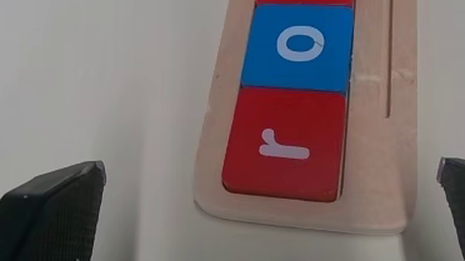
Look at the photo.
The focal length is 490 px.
How wide is the blue block from the gripper's point of view, in cm? Number only.
2.8
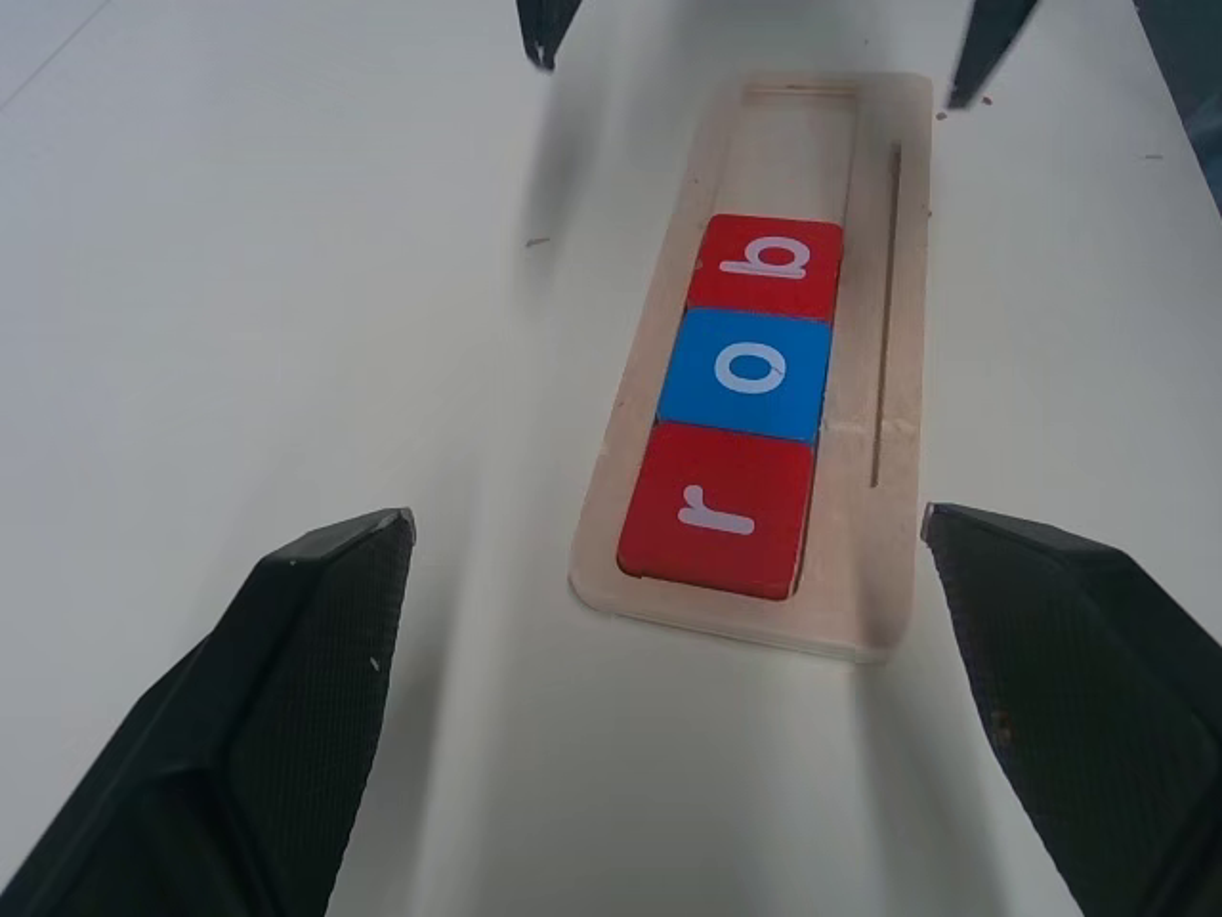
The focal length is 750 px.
How wide is the pale wooden tray from the gripper's point of view, in cm? Number only.
5.7
